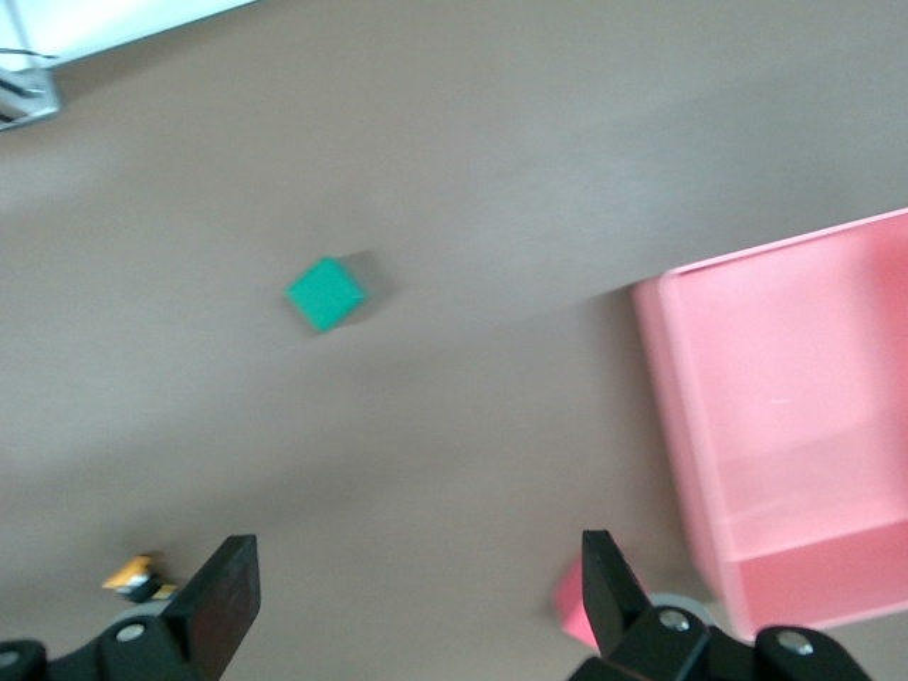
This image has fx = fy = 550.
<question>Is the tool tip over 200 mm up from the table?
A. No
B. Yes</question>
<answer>B</answer>
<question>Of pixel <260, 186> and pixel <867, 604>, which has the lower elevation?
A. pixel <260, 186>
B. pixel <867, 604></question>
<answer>A</answer>
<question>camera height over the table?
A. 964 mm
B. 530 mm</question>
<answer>B</answer>
